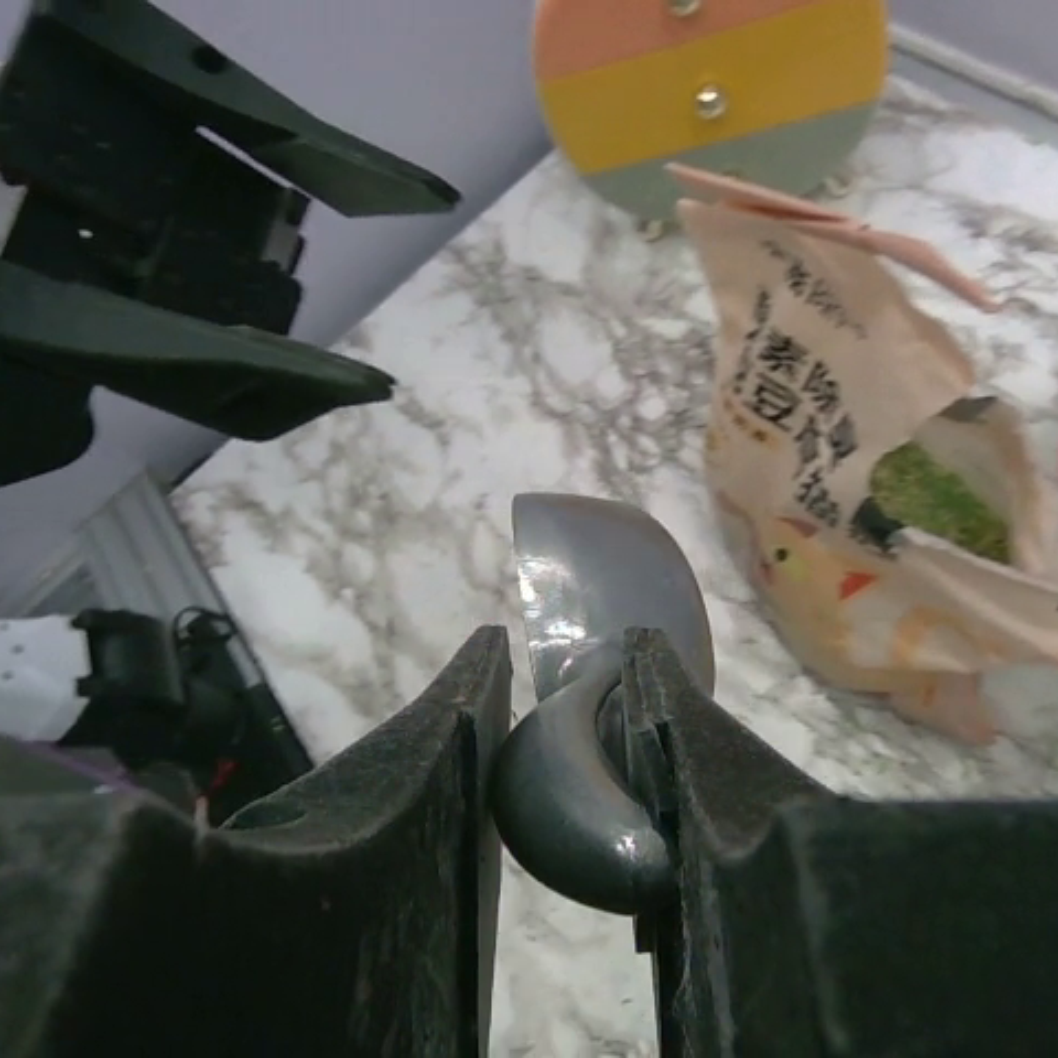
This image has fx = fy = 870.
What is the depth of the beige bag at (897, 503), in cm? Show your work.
Actual size: about 24.0 cm
Edge pixels: (753, 186), (977, 677)
Size in pixels = sqrt((977 - 753)^2 + (677 - 186)^2) = 540 px
Depth = focal length * actual size / size in pixels = 870 * 24.0 / 540 = 38.7 cm
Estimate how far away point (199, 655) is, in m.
0.684
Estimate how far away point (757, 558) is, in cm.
47.3
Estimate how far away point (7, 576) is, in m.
0.799
